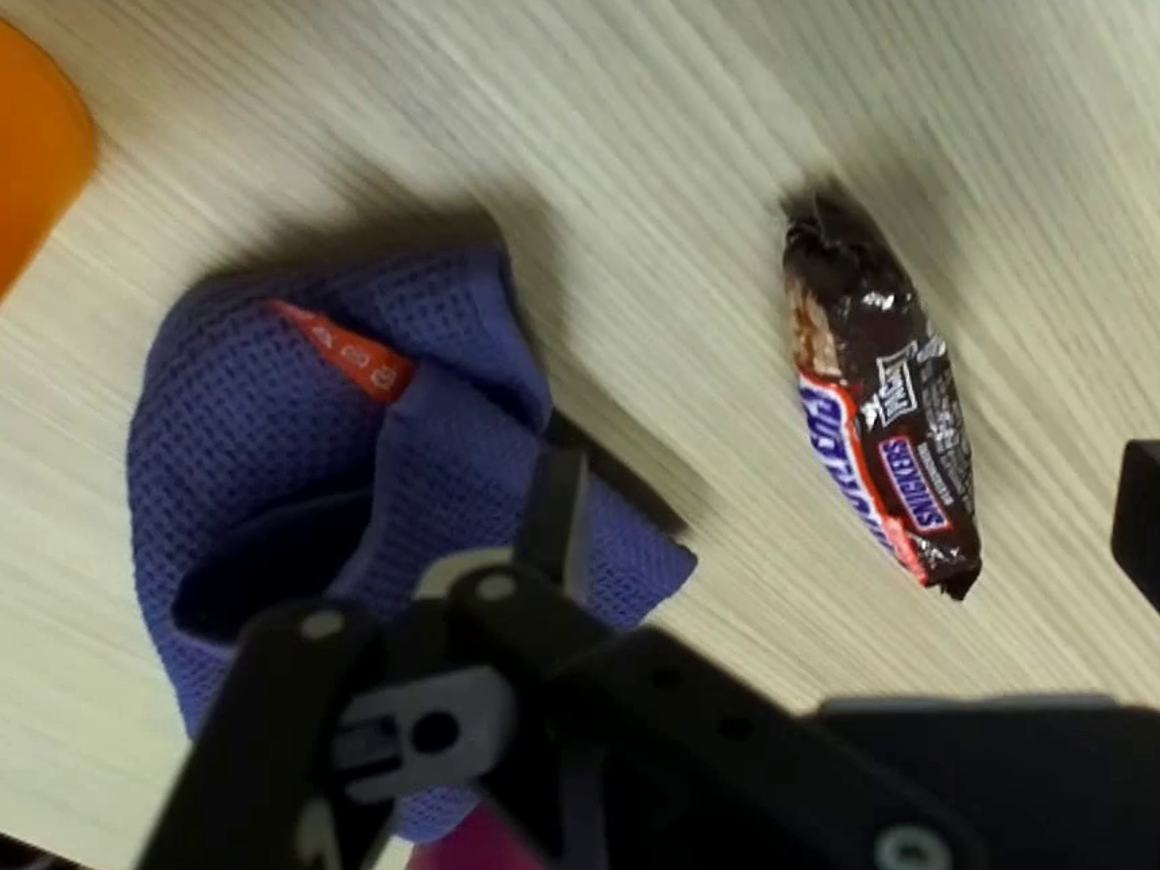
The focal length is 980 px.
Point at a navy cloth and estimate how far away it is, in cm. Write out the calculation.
Pixel: (252, 440)
Endpoints: (132, 530), (549, 395)
Apparent span = sqrt((549 - 132)**2 + (530 - 395)**2) = 438 px
Real span ~ 11.6 cm
Depth = focal length * real span / apparent span = 980 * 11.6 / 438 = 26.0 cm
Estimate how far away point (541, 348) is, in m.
0.28
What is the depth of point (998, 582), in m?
0.33
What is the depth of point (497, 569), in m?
0.12
